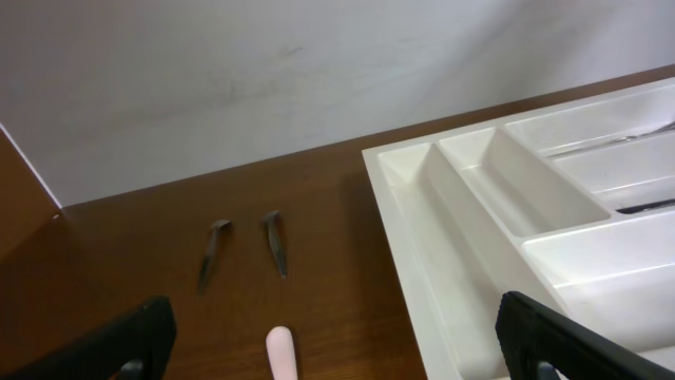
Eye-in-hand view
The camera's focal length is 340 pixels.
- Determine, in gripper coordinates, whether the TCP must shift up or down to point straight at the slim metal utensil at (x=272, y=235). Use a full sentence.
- To aim directly at the slim metal utensil at (x=272, y=235), the end effector must shift, in its own frame, down.
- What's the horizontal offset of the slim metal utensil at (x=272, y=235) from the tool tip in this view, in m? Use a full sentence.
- In the left-right direction, the slim metal utensil at (x=272, y=235) is displaced from the claw by 0.080 m to the left.
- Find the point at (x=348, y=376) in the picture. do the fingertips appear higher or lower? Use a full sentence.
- In the picture, the fingertips appear higher than the point at (x=348, y=376).
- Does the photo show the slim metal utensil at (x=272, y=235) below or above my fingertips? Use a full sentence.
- The slim metal utensil at (x=272, y=235) appears above the fingertips in the photo.
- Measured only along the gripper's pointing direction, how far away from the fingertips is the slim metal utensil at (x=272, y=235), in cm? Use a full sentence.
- The along-axis distance from the fingertips to the slim metal utensil at (x=272, y=235) works out to 28.0 cm.
